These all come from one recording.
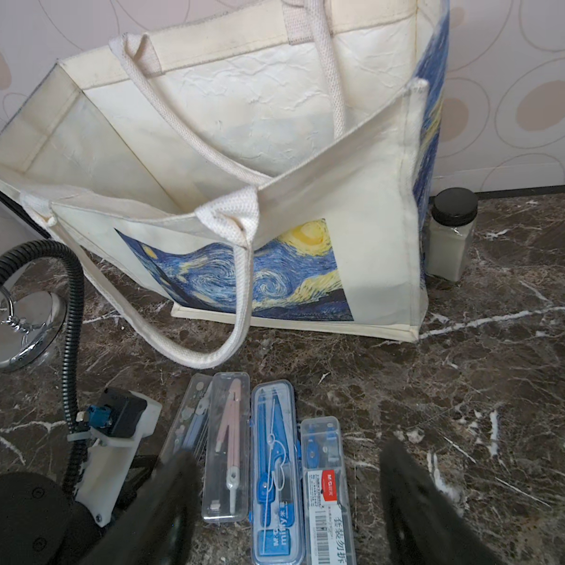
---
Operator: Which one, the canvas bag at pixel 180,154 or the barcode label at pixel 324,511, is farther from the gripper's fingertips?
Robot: The canvas bag
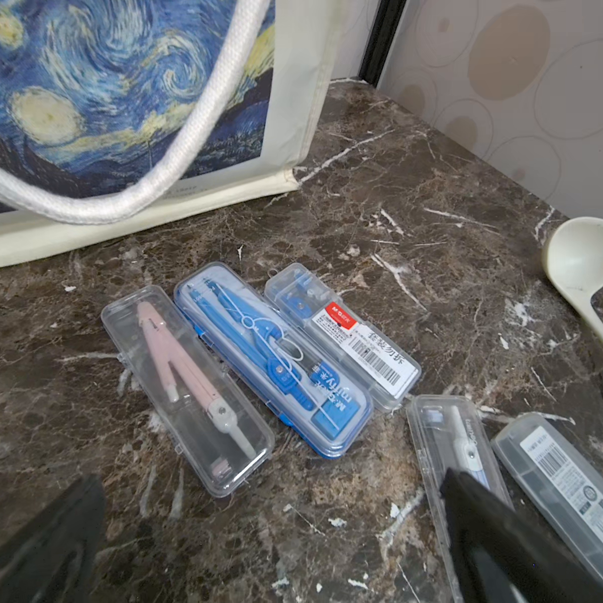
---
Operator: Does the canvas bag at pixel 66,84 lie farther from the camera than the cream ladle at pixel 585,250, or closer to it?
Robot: Closer
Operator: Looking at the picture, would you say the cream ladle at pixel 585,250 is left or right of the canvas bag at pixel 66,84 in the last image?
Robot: Right
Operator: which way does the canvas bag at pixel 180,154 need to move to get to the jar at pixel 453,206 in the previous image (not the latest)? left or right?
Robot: Right
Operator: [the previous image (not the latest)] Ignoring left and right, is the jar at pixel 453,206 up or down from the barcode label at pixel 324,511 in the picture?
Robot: Up
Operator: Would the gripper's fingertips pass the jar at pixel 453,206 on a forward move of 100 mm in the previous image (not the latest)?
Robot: No
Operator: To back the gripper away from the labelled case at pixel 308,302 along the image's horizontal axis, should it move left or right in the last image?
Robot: Left
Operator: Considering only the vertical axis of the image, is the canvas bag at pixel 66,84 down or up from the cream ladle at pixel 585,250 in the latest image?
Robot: Up
